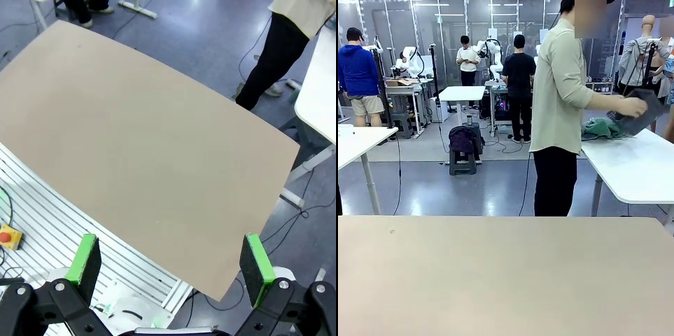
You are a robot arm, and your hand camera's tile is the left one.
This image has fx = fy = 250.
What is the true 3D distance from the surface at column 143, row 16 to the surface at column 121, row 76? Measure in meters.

Somewhere around 1.82m.

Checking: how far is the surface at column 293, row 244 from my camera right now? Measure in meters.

1.58m.

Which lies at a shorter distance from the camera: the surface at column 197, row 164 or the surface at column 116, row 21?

The surface at column 197, row 164 is closer.

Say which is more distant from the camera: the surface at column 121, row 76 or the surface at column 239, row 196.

That would be the surface at column 121, row 76.

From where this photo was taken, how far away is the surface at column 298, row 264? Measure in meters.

The surface at column 298, row 264 sits about 1.53m away.

